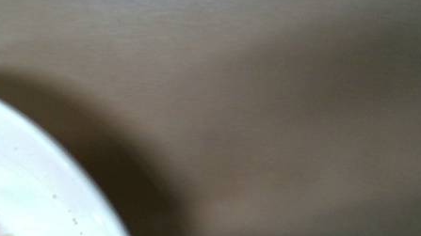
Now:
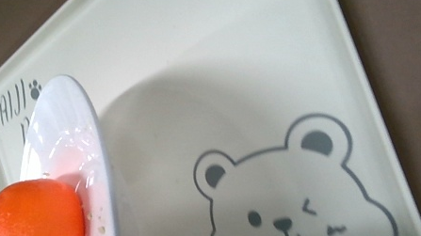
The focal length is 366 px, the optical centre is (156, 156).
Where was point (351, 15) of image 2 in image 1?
out of view
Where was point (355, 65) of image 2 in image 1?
out of view
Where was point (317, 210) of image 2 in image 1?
out of view
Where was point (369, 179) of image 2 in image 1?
out of view
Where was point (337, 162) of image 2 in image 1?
out of view
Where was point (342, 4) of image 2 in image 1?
out of view
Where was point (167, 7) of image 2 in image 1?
out of view
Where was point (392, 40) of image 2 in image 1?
out of view
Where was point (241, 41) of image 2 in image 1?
out of view
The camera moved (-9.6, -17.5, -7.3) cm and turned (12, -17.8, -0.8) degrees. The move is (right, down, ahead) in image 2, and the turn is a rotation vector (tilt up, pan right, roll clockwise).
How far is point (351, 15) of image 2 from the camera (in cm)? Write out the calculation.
Match in image 1: out of view, so can't triangulate
Estimated depth ≈ 18.9 cm
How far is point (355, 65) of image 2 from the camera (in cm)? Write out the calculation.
Match in image 1: out of view, so can't triangulate
Estimated depth ≈ 18.6 cm
